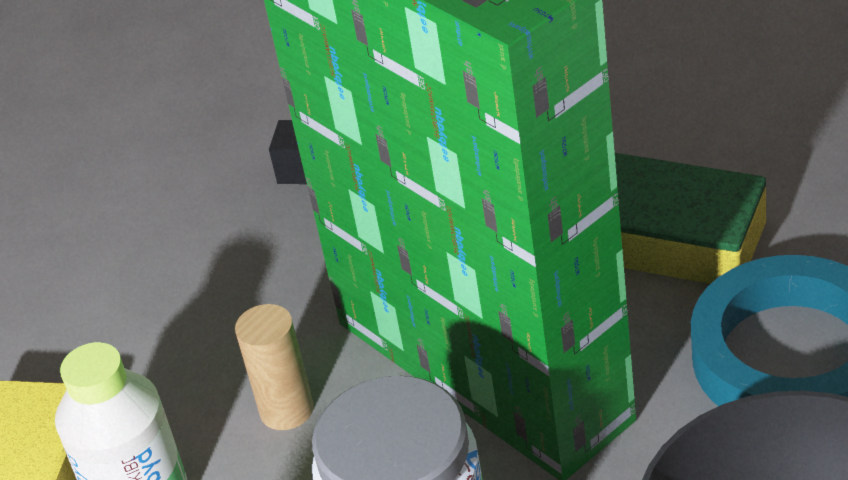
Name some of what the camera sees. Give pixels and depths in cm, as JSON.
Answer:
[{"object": "cylinder", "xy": [274, 366], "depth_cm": 97.0}]

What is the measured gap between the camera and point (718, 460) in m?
0.907

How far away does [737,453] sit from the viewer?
91.0cm

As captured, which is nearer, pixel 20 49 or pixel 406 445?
pixel 406 445

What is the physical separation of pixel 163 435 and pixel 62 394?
92 mm

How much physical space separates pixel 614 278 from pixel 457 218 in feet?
0.278

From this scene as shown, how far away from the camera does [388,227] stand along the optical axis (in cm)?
93.9

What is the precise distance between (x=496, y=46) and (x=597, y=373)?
22.5cm

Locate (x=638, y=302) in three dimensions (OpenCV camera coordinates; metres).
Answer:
(0.122, 0.035, 1.040)

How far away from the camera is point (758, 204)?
3.427 feet

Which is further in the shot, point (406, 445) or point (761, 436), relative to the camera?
point (761, 436)

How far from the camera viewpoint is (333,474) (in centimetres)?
80.5

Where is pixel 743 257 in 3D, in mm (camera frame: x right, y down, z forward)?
(179, 10, 1028)

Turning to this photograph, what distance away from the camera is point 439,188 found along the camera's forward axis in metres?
0.874

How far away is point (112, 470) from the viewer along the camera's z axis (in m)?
0.920

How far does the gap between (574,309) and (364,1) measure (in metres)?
0.182

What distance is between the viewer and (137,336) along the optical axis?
107.3 centimetres

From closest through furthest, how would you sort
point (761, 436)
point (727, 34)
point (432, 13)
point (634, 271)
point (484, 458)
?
point (432, 13) → point (761, 436) → point (484, 458) → point (634, 271) → point (727, 34)
